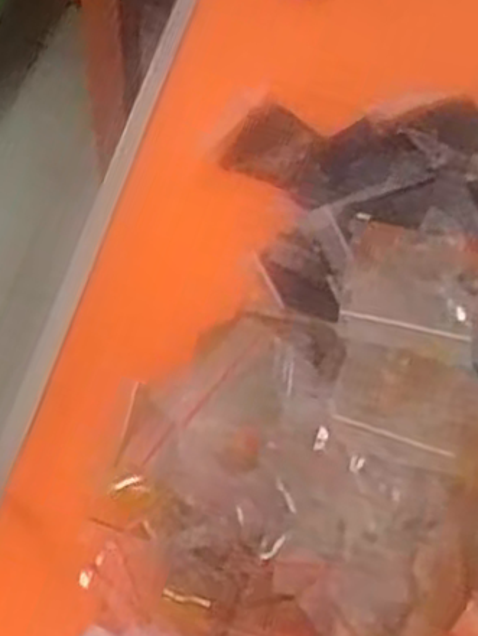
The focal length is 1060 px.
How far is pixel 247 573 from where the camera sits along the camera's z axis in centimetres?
55.4

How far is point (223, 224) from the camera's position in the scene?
2.219 ft

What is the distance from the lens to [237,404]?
0.565m

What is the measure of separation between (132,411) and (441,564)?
180 mm

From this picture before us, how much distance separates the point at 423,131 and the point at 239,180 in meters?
0.119

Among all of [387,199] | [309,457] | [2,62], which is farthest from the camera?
[2,62]

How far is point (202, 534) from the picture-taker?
56.2cm

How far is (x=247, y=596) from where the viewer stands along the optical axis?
1.812ft

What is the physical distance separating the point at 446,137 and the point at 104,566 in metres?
0.317

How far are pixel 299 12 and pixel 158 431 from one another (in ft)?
1.309

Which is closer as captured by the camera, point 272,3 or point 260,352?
point 260,352

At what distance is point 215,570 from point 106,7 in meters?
0.536

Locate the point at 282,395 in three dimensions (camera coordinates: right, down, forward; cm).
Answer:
(2.2, 4.0, 56.2)

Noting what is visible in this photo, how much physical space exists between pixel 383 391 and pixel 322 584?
10.1cm

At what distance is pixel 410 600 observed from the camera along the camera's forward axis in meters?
0.562

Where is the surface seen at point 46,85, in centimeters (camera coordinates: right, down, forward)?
(-25.4, -30.6, 136.6)

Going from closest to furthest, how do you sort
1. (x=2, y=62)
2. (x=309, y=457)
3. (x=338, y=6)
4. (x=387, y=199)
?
1. (x=309, y=457)
2. (x=387, y=199)
3. (x=338, y=6)
4. (x=2, y=62)

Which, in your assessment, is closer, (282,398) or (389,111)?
(282,398)

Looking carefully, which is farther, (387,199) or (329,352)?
(387,199)

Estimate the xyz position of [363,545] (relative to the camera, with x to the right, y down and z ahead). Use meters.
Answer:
(0.061, 0.112, 0.551)

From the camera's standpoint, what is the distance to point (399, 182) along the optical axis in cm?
63.3

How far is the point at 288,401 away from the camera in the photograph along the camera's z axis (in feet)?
1.833

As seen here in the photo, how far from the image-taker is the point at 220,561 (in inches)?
21.97
